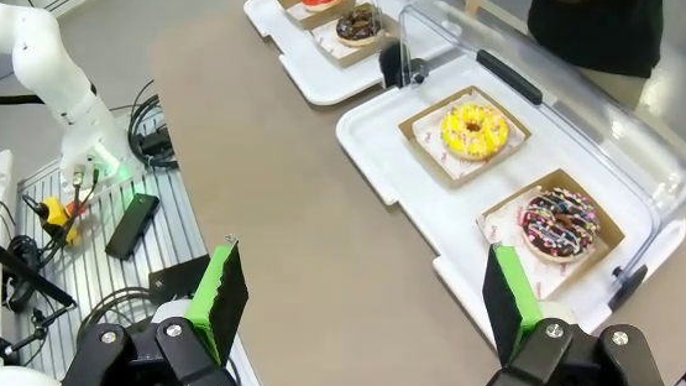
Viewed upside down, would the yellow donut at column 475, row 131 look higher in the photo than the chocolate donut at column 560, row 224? no
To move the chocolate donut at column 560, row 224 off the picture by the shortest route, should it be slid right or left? right
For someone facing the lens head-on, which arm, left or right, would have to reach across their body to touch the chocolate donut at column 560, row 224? right
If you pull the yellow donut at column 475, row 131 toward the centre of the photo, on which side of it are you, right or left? left
